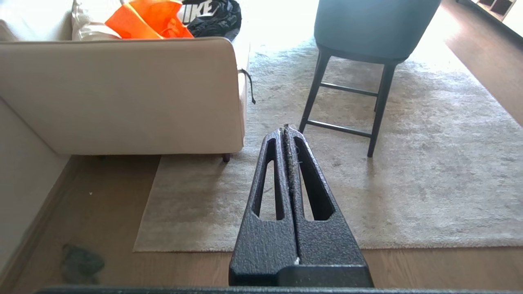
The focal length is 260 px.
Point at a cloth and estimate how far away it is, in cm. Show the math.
Location: (79, 263)
Opposite edges: (61, 263), (104, 266)
Apparent size = sqrt((104 - 61)^2 + (266 - 263)^2) = 43 px
Real size: about 17.0 cm
Distance = focal length * real size / apparent size = 260 * 17.0 / 43 = 102.8 cm
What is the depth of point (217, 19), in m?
1.190
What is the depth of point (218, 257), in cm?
102.0
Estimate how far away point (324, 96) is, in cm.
162.7
